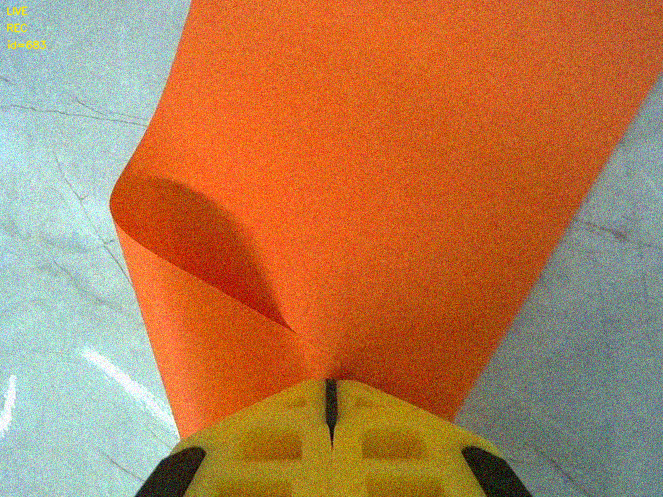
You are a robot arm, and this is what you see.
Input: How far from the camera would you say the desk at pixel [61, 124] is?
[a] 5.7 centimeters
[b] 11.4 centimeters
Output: b
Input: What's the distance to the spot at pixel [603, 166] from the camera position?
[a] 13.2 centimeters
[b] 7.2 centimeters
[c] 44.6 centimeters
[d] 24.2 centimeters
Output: b
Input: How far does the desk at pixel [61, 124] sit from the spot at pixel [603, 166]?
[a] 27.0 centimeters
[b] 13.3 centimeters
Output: b
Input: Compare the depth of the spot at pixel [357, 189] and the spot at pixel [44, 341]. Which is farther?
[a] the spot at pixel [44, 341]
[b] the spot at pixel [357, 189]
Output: a
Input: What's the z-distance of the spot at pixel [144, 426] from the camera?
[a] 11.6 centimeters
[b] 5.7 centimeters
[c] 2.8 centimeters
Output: a
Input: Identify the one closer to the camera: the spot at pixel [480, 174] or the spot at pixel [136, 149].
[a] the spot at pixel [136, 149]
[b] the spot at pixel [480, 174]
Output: b
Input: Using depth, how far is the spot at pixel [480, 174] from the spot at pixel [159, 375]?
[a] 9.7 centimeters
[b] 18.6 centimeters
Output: a
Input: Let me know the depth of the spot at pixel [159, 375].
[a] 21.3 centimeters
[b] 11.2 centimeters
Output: b
